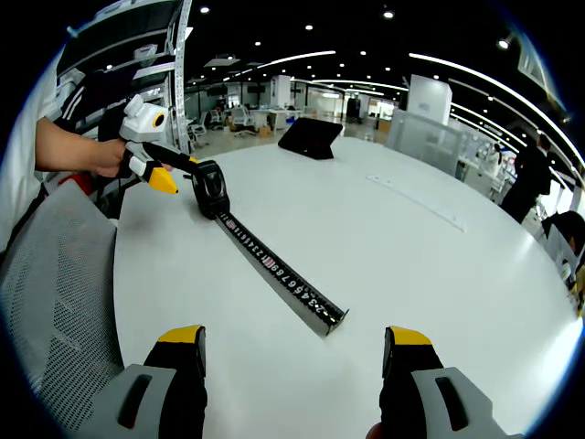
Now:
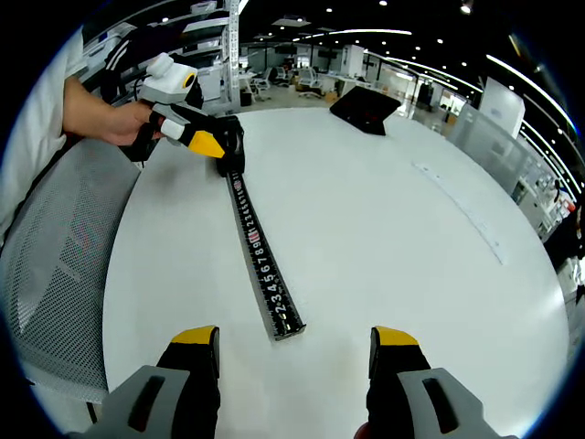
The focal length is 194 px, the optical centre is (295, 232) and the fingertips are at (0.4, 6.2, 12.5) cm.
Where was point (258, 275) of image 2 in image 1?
[289, 290]
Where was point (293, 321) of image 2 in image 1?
[335, 314]
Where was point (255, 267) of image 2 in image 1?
[283, 285]
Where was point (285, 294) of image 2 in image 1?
[319, 297]
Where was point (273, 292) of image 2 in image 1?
[307, 298]
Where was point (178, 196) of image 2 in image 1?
[171, 240]
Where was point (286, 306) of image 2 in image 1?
[324, 305]
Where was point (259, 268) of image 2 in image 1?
[286, 285]
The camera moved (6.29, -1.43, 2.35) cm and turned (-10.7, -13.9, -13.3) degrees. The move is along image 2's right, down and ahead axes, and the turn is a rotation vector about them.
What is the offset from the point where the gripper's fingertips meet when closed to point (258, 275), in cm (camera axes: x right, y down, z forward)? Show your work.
In image 1: (289, 290)
Lens distortion: small
Corrected for the turn = (289, 290) rotated by (10.7, 13.9, 13.3) degrees = (327, 255)
Parallax in x = 327 - 258 = 69 px
Pixels from centre = 327 - 295 = 32 px
Depth = (focal length · move right - pixels from centre · move ahead) / parallax = (194 · 6.29 - 32 · 2.35) / 69 = (1220.26 - 75.2) / 69 = 1145.06 / 69 = 16.6 cm
Right of the camera ≈ -3.2 cm
Down from the camera ≈ 3.8 cm
Offset = (right, down, depth) - fingertips = (-3.2, 3.8, 16.6) - (0.4, 6.2, 12.5) = (-3.6, -2.4, 4.1) cm
Between the fingers? no
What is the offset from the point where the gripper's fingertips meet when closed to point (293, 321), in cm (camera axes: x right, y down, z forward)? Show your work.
In image 1: (335, 314)
Lens distortion: small
Corrected for the turn = (335, 314) rotated by (10.7, 13.9, 13.3) degrees = (366, 291)
Parallax in x = 366 - 293 = 73 px
Pixels from centre = 366 - 295 = 71 px
Depth = (focal length · move right - pixels from centre · move ahead) / parallax = (194 · 6.29 - 71 · 2.35) / 73 = (1220.26 - 166.85) / 73 = 1053.41 / 73 = 14.4 cm
Right of the camera ≈ -0.1 cm
Down from the camera ≈ 7.2 cm
Offset = (right, down, depth) - fingertips = (-0.1, 7.2, 14.4) - (0.4, 6.2, 12.5) = (-0.5, 1.0, 1.9) cm
Between the fingers? no
